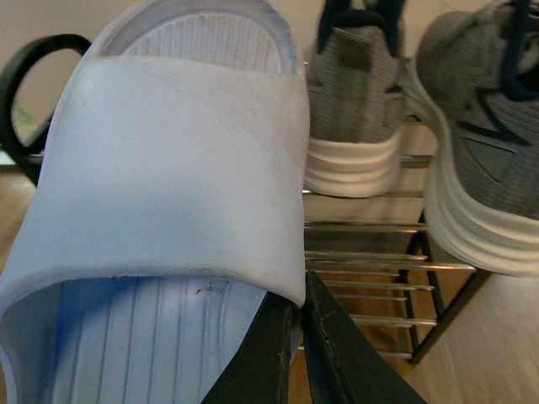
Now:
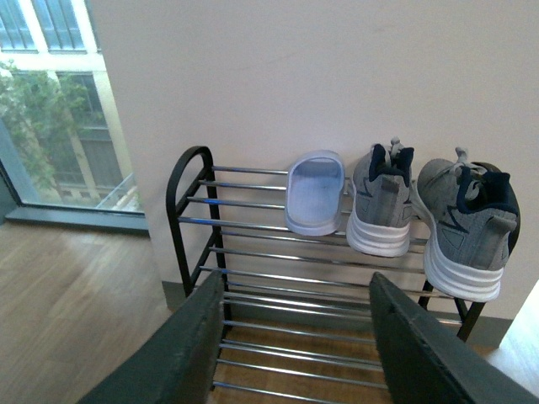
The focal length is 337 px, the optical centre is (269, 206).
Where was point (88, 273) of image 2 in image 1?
hidden
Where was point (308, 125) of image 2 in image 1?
out of view
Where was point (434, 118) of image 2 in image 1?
out of view
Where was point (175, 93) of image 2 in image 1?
out of view
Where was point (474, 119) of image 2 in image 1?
out of view
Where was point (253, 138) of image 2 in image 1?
out of view
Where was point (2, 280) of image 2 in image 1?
out of view
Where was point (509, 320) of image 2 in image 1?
out of view
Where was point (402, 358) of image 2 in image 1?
on the gripper
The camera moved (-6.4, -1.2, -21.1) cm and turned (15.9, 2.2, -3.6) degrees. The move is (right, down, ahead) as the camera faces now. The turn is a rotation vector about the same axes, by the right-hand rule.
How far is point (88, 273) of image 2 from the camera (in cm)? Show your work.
Match in image 1: hidden, so can't triangulate
Depth ~ 121.4 cm
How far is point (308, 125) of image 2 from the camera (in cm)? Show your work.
Match in image 1: out of view, so can't triangulate
Depth ~ 61.2 cm
